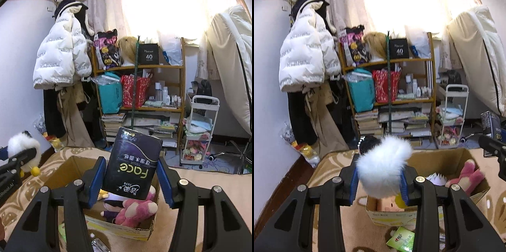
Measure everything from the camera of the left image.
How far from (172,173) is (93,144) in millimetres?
1115

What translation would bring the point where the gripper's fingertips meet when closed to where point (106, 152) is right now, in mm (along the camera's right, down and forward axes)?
(-93, 81, 396)

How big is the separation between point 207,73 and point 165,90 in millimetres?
407

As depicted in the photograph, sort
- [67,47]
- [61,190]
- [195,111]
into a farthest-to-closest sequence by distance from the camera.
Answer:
[195,111], [67,47], [61,190]

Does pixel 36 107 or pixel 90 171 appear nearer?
pixel 90 171

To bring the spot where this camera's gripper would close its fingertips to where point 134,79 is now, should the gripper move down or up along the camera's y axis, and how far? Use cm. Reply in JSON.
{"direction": "up", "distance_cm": 36.1}

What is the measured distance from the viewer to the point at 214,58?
2.111 ft

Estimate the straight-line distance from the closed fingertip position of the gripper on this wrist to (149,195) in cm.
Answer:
10.6

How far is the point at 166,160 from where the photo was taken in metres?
0.965

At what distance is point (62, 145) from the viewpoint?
1.042 meters

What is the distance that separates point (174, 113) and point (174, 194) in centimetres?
93.6

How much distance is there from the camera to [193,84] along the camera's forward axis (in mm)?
715

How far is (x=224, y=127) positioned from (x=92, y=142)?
1.440 meters

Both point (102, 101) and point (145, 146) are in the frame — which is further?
point (102, 101)

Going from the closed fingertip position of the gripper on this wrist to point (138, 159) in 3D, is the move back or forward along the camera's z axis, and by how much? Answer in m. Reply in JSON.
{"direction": "back", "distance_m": 0.023}

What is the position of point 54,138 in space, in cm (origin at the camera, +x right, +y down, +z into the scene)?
(-68.0, 11.2, 98.4)

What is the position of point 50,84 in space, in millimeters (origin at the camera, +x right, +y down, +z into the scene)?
(-512, -280, 652)

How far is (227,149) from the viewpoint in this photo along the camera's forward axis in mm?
869

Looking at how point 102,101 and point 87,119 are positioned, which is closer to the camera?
point 102,101

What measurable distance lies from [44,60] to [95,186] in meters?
0.824

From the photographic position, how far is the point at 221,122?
37.80 inches

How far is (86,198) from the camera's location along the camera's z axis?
60 mm

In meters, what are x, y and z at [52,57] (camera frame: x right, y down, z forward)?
(-0.467, -0.436, 0.560)

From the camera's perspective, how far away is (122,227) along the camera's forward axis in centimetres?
13.2

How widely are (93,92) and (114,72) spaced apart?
34.7 cm

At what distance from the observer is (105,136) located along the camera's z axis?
1.122m

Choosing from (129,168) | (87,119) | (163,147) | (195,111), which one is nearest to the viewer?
(129,168)
